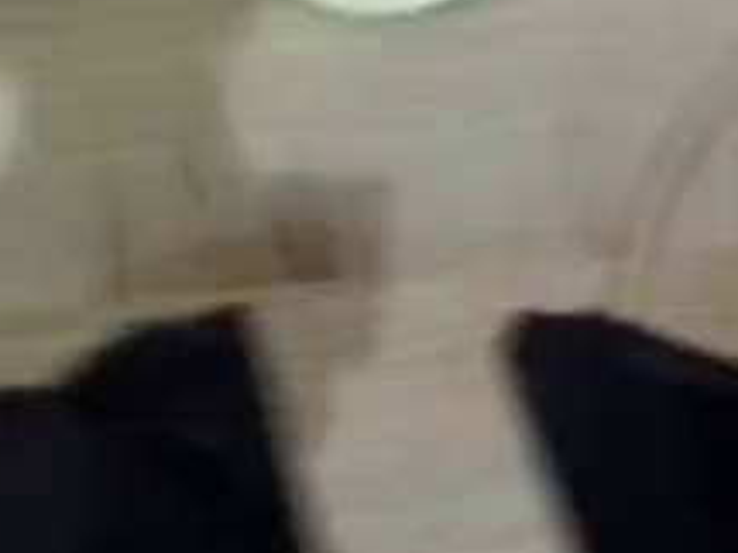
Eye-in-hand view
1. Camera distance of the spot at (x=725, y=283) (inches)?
Somewhere near 17.4 in.
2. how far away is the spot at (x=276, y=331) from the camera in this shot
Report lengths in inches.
Roughly 15.5 in.
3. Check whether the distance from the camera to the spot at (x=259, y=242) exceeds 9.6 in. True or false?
True.
